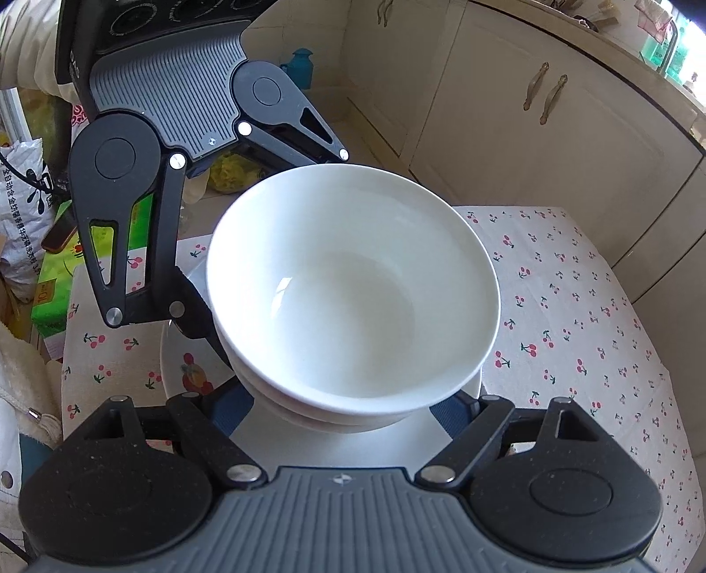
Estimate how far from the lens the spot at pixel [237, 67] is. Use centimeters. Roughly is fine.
Approx. 13 centimeters
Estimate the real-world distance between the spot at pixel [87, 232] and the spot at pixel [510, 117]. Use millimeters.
Approx. 864 millimeters
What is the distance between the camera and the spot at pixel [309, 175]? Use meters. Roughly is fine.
Approx. 0.13 meters
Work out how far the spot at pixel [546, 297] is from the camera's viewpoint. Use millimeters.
Approx. 280 millimeters
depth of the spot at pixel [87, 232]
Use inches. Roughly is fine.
Approx. 4 inches
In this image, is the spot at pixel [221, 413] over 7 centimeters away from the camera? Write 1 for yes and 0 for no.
1
